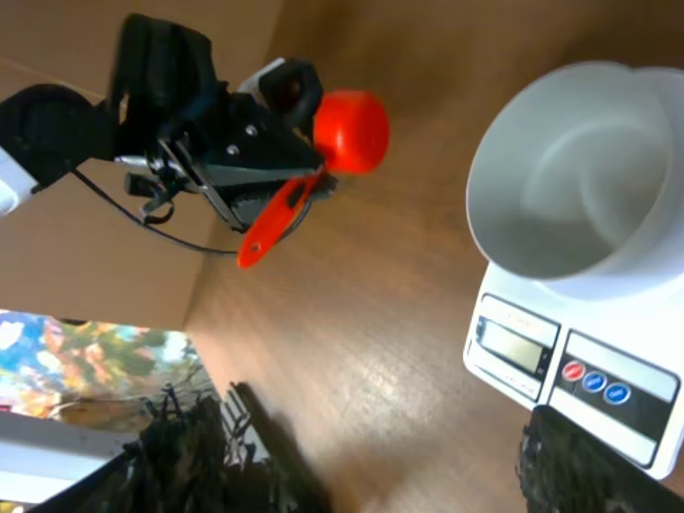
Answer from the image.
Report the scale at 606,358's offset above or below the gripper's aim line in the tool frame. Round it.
Down by 10 cm.

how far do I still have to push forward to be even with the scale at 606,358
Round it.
15 cm.

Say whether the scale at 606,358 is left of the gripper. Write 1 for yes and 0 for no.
0

